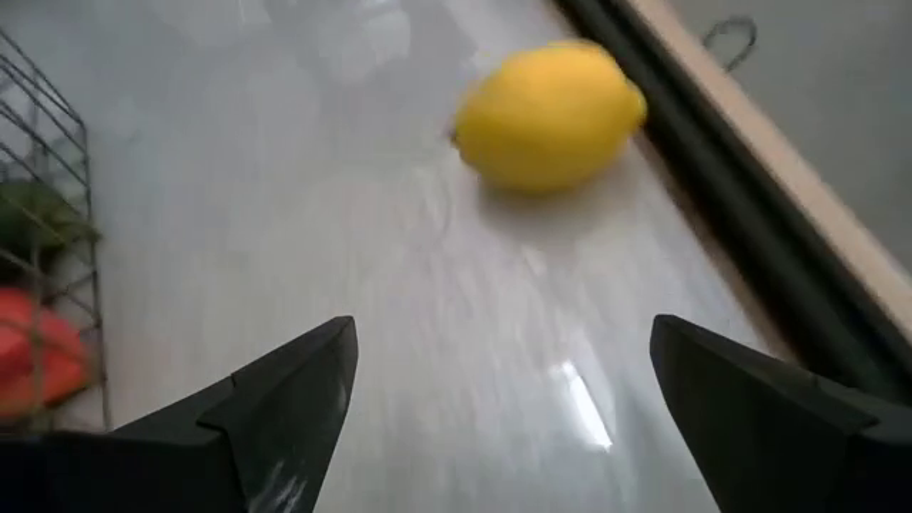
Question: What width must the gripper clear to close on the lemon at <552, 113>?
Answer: Measured across, the lemon at <552, 113> comes to 6.4 cm.

